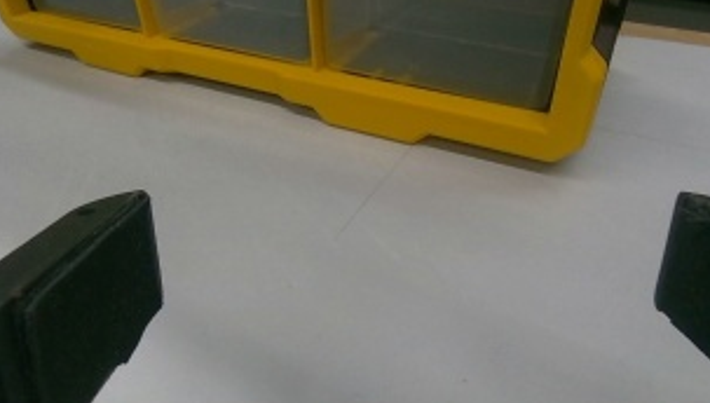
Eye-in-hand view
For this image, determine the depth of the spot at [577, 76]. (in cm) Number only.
20
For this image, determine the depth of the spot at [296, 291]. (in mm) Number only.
183
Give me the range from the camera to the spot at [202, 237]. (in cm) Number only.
21
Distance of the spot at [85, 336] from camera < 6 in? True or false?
True
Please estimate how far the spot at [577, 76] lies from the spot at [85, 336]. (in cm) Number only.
19
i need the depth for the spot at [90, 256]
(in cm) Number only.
7
